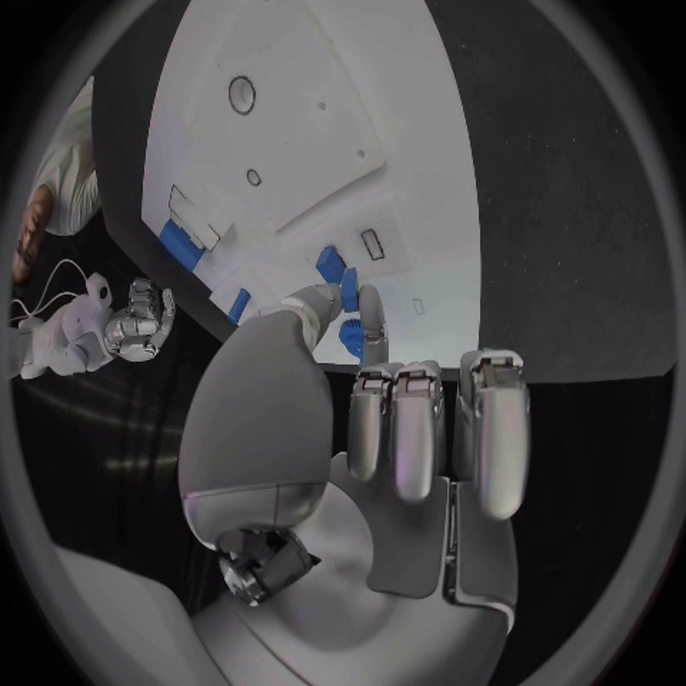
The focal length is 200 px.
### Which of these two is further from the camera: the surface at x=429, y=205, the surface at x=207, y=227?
the surface at x=207, y=227

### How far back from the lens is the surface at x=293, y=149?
9.7 centimetres

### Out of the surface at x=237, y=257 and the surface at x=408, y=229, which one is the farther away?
the surface at x=237, y=257

